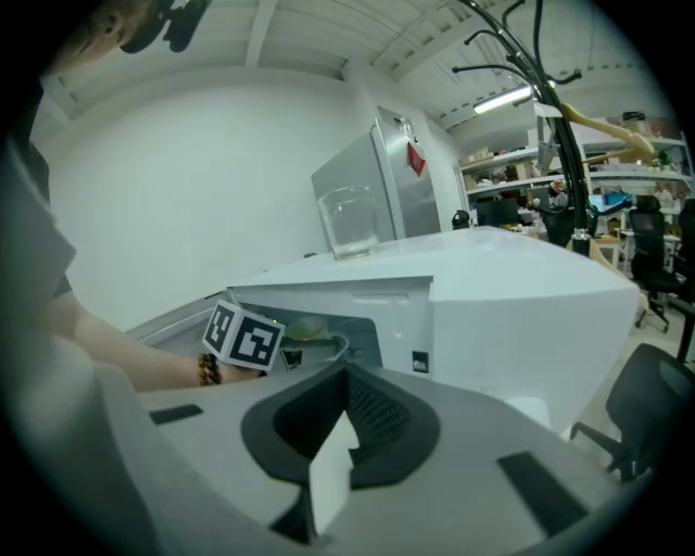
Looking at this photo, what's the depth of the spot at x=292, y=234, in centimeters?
99 cm
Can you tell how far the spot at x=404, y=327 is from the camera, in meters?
0.10 m
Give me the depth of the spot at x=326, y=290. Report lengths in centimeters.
13 cm
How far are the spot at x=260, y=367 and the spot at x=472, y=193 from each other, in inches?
135 in
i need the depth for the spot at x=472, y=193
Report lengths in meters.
2.23 m
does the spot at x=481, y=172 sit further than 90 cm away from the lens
Yes
